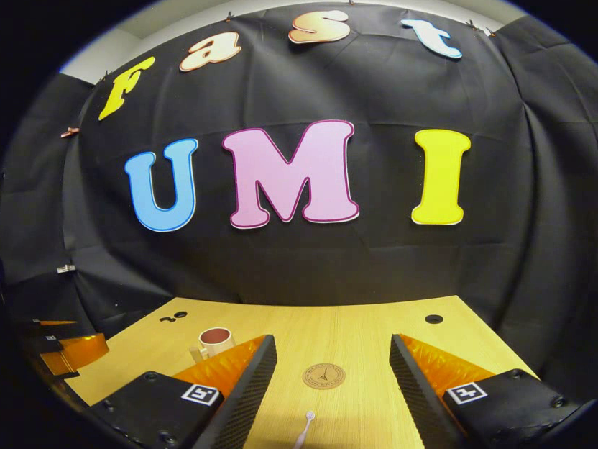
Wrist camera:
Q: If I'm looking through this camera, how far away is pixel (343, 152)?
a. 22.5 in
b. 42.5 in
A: a
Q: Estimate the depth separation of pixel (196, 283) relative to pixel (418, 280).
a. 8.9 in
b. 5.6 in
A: b
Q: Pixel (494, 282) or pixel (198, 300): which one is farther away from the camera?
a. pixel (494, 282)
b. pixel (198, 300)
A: b
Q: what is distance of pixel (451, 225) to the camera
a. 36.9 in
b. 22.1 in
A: b
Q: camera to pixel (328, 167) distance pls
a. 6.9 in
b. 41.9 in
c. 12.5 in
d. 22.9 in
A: d
